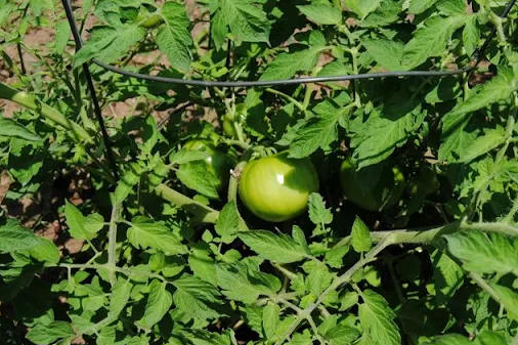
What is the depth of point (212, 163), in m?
1.459
